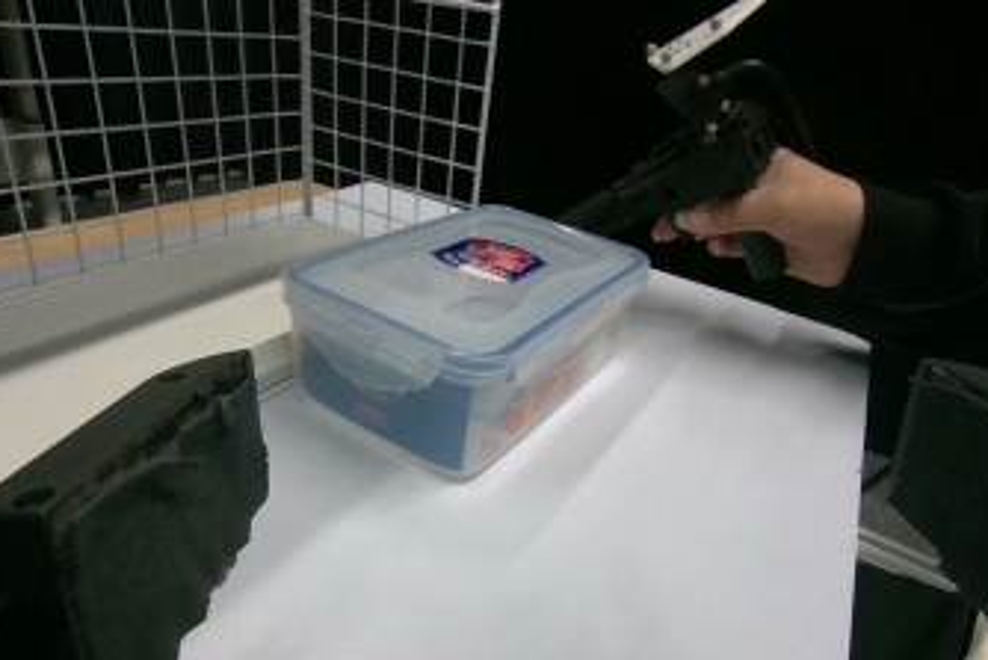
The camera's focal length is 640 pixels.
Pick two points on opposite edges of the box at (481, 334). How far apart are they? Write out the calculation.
Physical size ≈ 14.9 cm
Endpoints: (322, 255), (579, 383)
Apparent size = √((579 − 322)² + (383 − 255)²) = 287 px
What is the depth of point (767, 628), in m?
0.242
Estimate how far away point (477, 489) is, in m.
0.287
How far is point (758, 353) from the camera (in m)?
0.452
